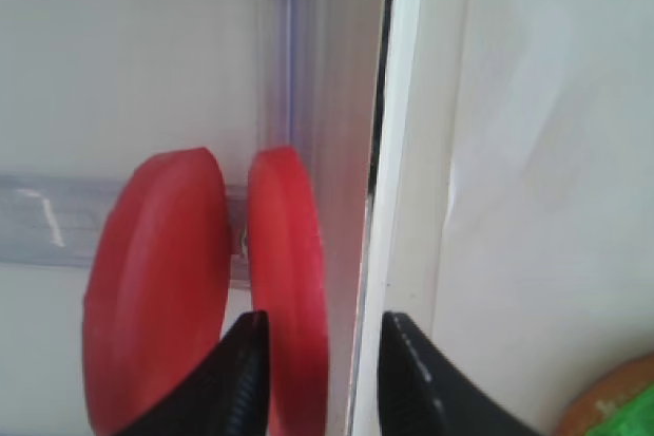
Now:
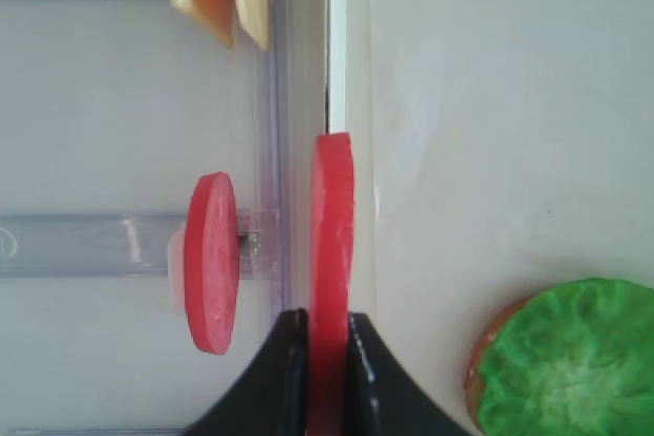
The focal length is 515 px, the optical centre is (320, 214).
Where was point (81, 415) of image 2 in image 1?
[29, 421]
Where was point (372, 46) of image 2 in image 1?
out of view
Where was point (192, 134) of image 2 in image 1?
[158, 59]
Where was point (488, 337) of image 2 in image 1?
[598, 404]
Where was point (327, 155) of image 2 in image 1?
moved
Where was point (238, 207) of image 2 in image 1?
[231, 185]
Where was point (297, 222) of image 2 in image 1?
[322, 211]
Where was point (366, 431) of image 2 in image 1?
on the gripper
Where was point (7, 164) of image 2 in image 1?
out of view
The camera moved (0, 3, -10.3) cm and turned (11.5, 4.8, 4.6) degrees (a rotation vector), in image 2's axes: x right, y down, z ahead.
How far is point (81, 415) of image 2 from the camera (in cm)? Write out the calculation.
In image 1: (29, 421)
Lens distortion: small
Corrected for the turn = (29, 421) rotated by (-11.5, -4.8, -4.6) degrees = (-46, 600)
Shift in y = 600 - 415 = 185 px
Pixels from centre = 600 - 214 = 386 px
Depth = (focal length * move down - pixels from centre * move ahead) / shift = (515 * 3 - 386 * (-10.3)) / 185 = (1545 - (-3975.8)) / 185 = 5520.8 / 185 = 29.8 cm
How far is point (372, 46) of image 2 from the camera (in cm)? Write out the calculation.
In image 1: out of view, so can't triangulate
Estimated depth: about 25.5 cm
